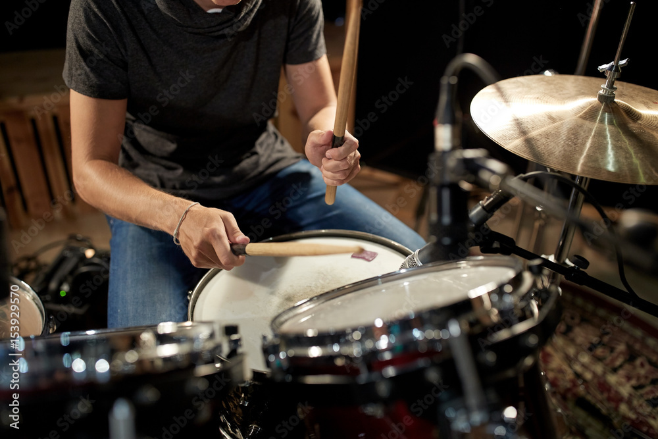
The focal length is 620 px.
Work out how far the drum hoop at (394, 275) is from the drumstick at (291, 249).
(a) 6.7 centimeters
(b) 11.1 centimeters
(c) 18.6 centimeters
(c) 18.6 centimeters
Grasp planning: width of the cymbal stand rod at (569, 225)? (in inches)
0.8 inches
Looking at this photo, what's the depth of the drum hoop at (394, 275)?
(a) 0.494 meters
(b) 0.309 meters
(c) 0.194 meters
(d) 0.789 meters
(d) 0.789 meters
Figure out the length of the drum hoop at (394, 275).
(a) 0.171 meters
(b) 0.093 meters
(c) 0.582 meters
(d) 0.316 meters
(d) 0.316 meters
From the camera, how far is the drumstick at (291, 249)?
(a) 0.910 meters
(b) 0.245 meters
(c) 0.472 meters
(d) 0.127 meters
(a) 0.910 meters
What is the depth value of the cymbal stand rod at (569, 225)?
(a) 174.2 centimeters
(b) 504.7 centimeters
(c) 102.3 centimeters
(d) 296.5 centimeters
(c) 102.3 centimeters
